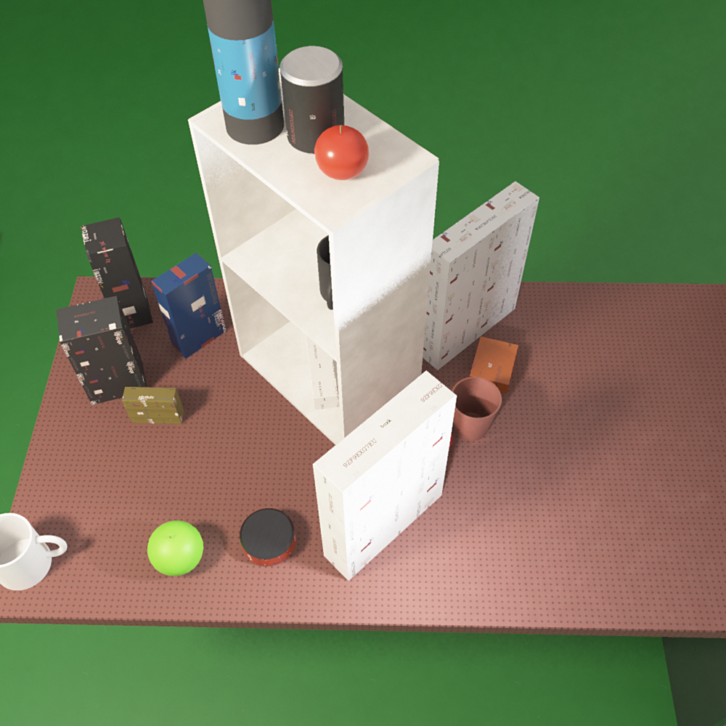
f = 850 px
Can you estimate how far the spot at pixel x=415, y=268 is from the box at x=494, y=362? 0.36m
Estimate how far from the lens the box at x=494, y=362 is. 1.49m
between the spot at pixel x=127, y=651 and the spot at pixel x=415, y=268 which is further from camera the spot at pixel x=127, y=651
